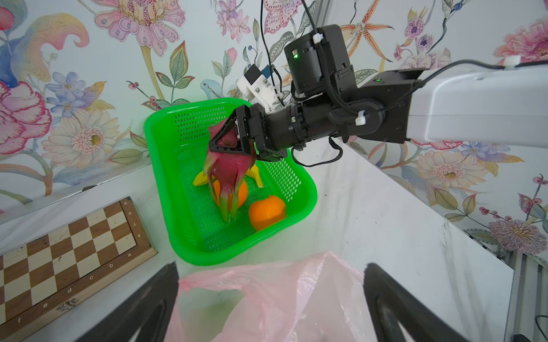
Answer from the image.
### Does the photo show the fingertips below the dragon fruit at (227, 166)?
Yes

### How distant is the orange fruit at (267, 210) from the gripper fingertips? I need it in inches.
10.3 inches

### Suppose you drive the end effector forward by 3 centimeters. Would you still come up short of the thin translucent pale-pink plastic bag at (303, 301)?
Yes

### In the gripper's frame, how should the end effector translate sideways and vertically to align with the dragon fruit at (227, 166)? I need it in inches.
Left: 2.7 inches, down: 2.1 inches

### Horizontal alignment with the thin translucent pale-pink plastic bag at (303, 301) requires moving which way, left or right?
Right

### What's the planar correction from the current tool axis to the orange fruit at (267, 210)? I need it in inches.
Left: 0.1 inches, down: 5.5 inches

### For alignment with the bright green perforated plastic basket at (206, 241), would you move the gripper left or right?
Left

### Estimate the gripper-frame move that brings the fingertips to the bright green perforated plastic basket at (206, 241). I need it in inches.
Left: 4.8 inches, down: 7.9 inches, forward: 8.4 inches

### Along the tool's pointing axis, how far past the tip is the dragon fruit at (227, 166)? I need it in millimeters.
218 millimeters

